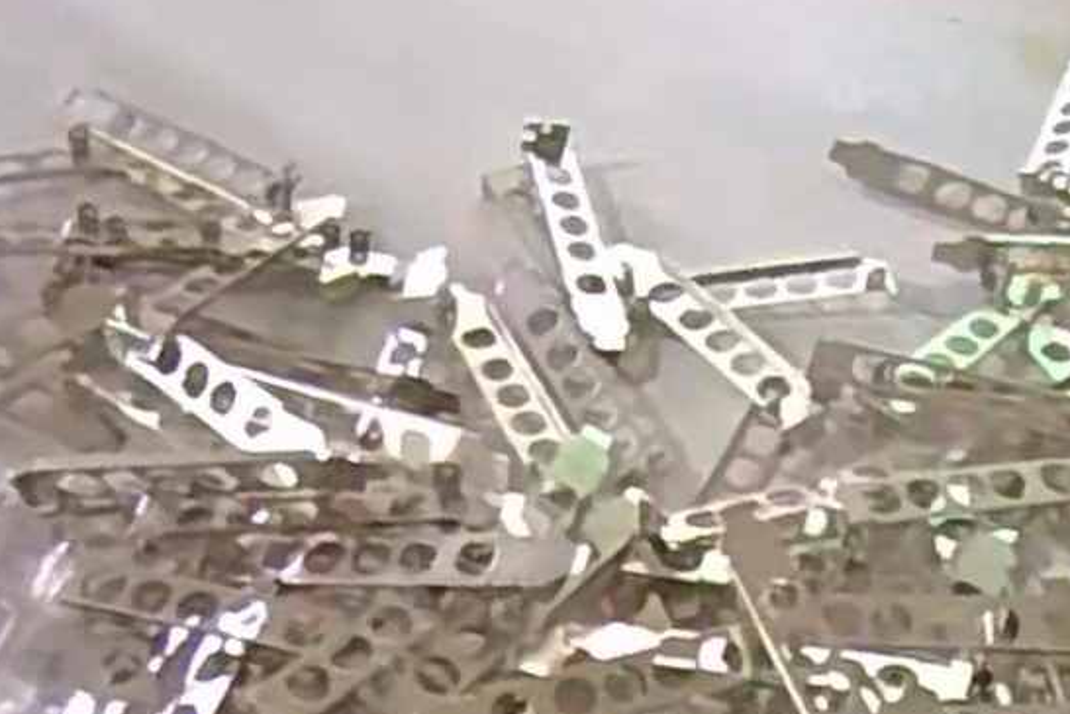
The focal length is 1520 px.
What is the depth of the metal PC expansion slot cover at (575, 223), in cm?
58.1
